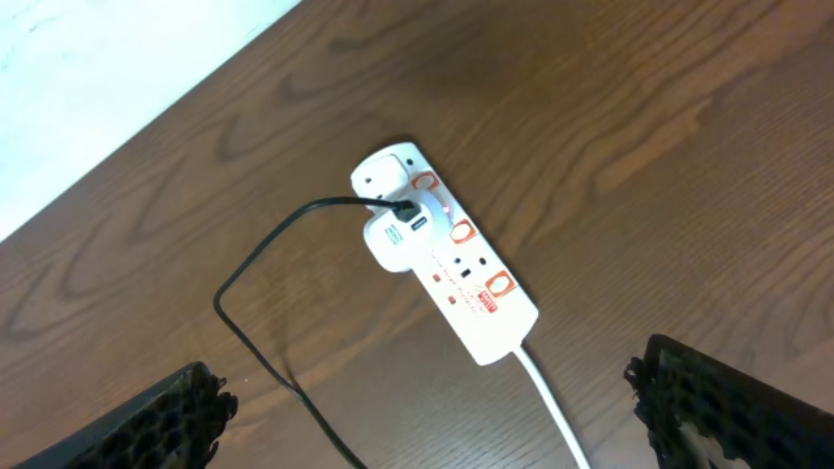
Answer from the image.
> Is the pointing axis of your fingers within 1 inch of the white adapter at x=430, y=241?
Nope.
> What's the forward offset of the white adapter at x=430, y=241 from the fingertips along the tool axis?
9.0 inches forward.
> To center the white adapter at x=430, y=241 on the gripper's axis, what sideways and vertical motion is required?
0.5 inches right / 2.9 inches down.
